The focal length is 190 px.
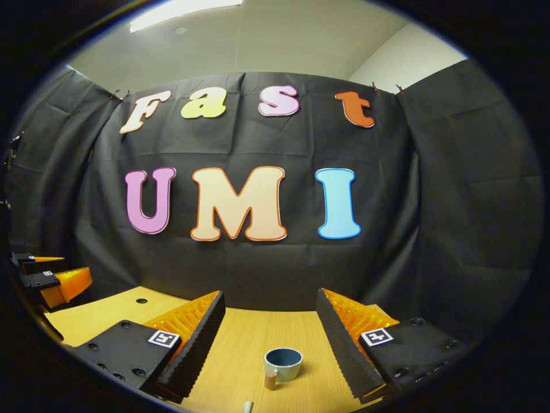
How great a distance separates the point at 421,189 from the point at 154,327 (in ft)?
3.301

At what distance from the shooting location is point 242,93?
0.723 m

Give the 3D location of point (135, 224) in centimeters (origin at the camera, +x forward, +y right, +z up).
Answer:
(56.8, -54.9, -7.6)

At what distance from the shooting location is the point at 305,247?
2.156ft

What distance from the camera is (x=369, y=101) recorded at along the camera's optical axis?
790 millimetres

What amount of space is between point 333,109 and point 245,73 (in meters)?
0.522

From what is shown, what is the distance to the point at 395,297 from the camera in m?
0.633

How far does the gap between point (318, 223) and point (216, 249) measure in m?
0.397

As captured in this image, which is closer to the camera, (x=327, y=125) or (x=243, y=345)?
(x=243, y=345)

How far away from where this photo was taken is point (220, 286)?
2.112 feet

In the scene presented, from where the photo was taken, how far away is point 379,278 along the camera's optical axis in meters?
0.655

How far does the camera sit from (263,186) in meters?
0.681

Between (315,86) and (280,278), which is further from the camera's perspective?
(315,86)

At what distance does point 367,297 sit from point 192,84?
143.5 cm

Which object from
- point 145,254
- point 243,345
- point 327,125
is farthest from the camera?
point 327,125

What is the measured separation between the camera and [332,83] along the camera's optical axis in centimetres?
79.1

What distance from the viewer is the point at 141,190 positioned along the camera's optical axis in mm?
582

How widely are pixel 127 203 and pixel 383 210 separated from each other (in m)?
1.052

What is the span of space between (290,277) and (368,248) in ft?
1.107

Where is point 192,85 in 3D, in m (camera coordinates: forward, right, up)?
(0.666, -0.410, 0.697)

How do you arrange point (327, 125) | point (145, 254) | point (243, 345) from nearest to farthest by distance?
point (243, 345)
point (145, 254)
point (327, 125)

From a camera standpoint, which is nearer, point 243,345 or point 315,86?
point 243,345

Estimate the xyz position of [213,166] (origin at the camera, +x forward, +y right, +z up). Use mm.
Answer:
(667, -237, 178)
